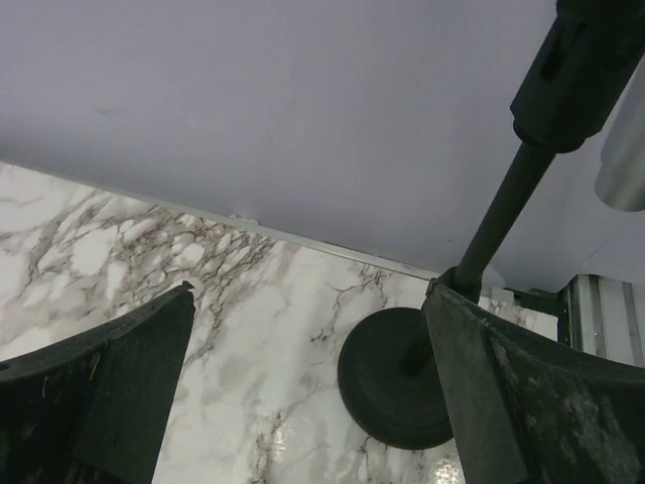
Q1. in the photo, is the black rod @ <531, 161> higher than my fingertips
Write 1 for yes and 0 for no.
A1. 1

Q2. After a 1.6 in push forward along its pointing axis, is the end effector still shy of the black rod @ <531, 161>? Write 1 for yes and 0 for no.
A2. 0

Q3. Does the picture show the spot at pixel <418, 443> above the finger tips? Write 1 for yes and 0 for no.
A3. 0

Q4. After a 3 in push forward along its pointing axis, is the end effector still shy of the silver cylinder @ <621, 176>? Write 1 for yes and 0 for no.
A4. 0

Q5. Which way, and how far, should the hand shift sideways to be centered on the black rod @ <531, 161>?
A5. 7.1 cm right

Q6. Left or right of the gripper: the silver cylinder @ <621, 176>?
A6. right

